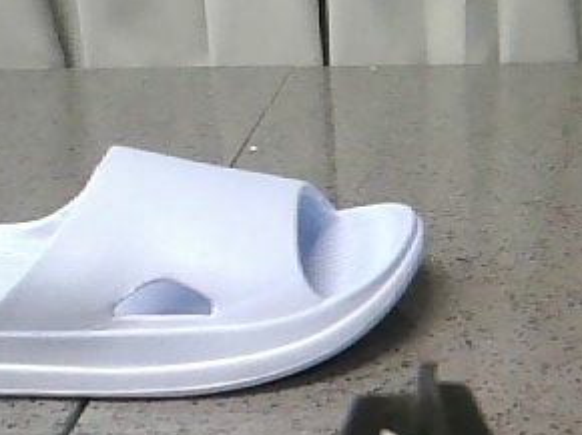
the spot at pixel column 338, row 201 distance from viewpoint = 48.7 cm
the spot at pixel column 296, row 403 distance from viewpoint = 31.7 cm
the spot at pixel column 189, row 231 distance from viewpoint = 33.7 cm
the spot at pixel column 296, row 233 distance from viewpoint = 34.8 cm
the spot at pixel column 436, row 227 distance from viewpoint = 44.4 cm
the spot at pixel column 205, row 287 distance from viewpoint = 32.6 cm
